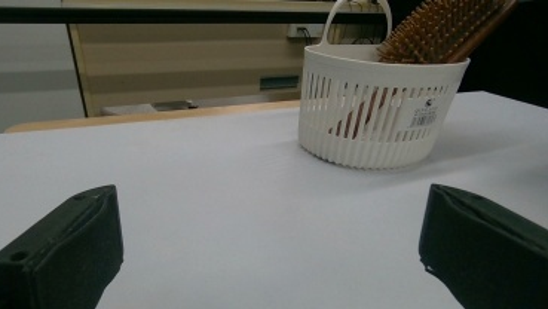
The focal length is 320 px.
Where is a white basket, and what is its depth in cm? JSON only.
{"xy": [374, 104], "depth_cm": 28.0}
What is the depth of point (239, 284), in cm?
18.9
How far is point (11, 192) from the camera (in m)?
0.27
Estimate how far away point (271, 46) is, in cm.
150.9
